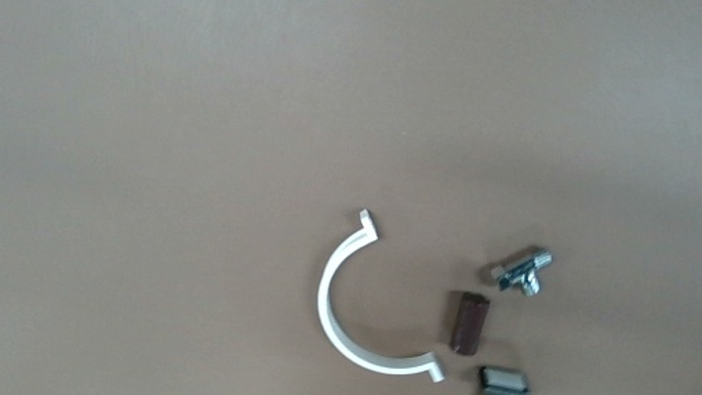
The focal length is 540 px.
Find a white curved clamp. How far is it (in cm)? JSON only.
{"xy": [378, 363], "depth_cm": 57.5}
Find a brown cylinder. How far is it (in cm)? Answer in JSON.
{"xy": [473, 304], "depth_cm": 53.8}
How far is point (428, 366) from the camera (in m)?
0.567
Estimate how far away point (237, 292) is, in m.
0.577
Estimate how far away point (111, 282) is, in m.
0.584
